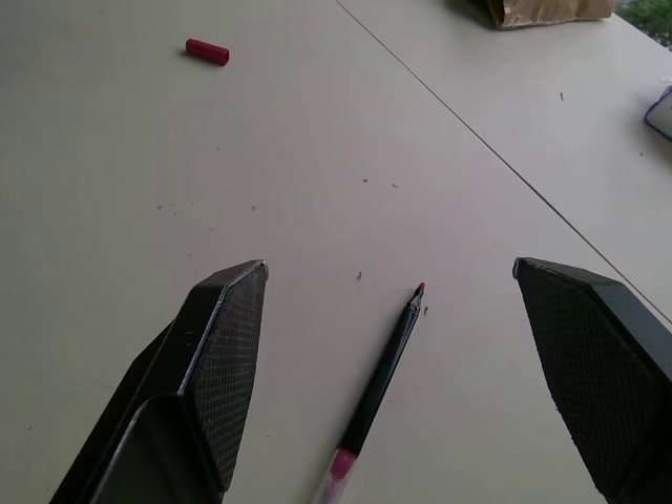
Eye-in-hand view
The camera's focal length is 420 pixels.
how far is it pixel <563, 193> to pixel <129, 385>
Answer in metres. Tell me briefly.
Measured in 3D, the distance from pixel <563, 193> to pixel <129, 385> is 0.326 m.
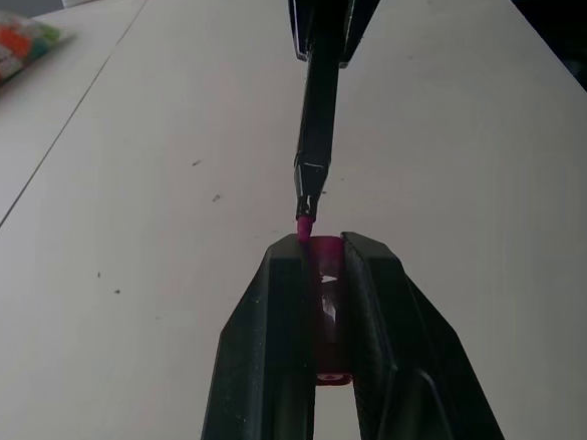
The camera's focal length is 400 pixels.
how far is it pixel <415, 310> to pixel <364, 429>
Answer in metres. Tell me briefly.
Measured in 3D, the distance from pixel <415, 310> to pixel <364, 429> is 0.025 m.
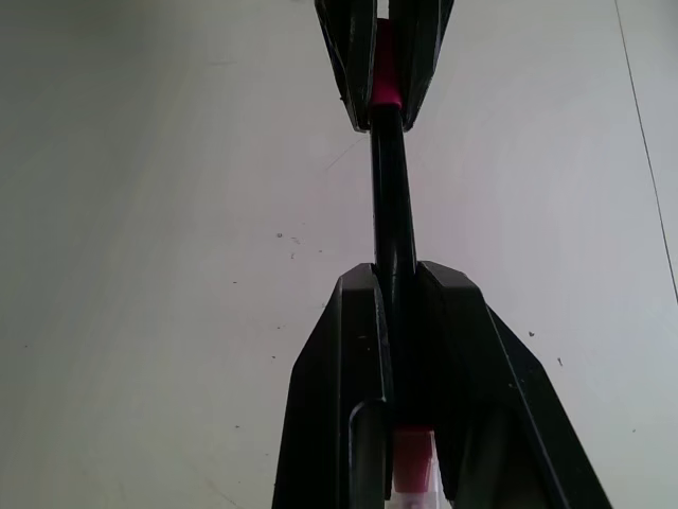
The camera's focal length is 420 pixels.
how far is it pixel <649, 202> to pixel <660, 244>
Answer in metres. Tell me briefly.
Measured in 3D, the distance from pixel <649, 202> to pixel <660, 244> is 0.029 m.
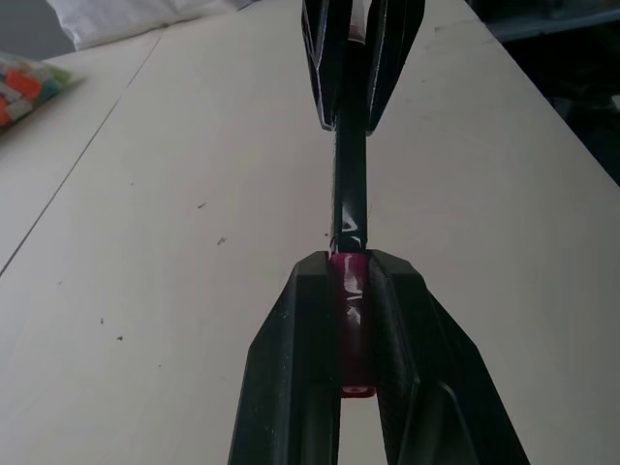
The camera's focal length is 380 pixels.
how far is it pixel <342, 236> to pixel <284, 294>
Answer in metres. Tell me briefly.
Measured in 3D, the distance from pixel <342, 236> to pixel <284, 294> is 0.027 m.
